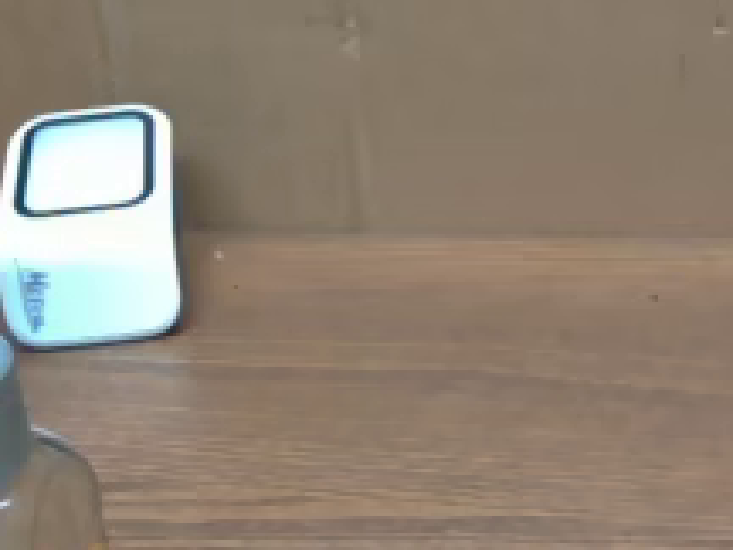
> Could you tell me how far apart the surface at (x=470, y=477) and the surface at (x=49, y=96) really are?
38.8cm
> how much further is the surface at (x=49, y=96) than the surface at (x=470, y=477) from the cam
24.1cm
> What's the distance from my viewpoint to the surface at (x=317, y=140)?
64.3cm
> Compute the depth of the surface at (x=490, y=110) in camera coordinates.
61.1cm
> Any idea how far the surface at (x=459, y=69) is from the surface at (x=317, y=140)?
9.4cm
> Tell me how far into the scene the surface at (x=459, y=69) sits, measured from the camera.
60.5cm
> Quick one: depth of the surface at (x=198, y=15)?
62.5cm
